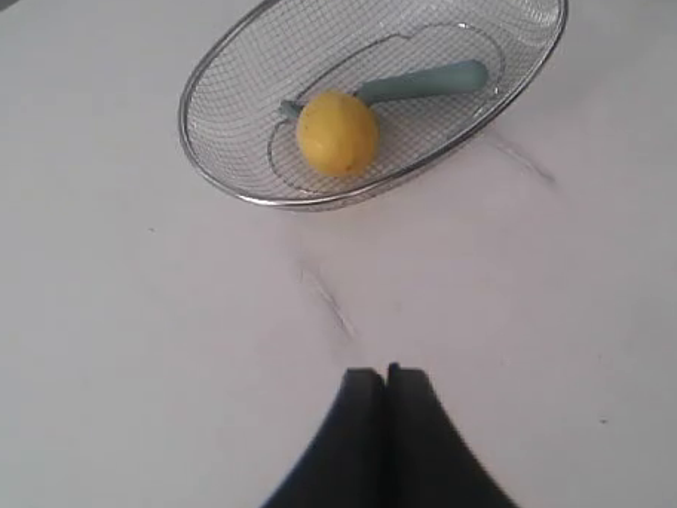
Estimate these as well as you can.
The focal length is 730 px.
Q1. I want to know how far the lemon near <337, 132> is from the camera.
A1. Estimated at 19.6 inches.

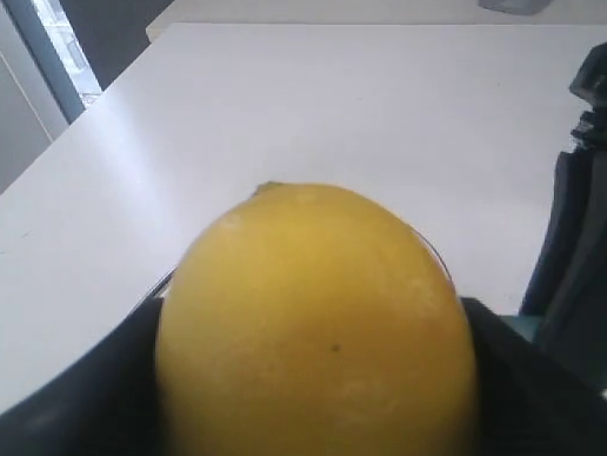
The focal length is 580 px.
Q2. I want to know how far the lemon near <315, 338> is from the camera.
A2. Estimated at 3.4 inches.

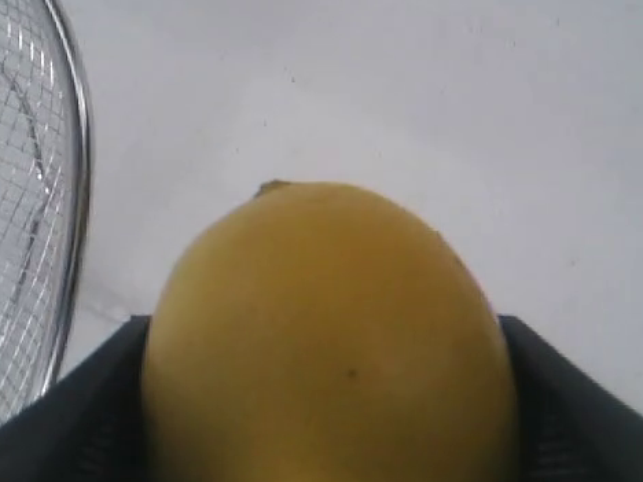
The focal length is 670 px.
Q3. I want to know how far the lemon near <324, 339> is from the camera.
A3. Estimated at 3.4 inches.

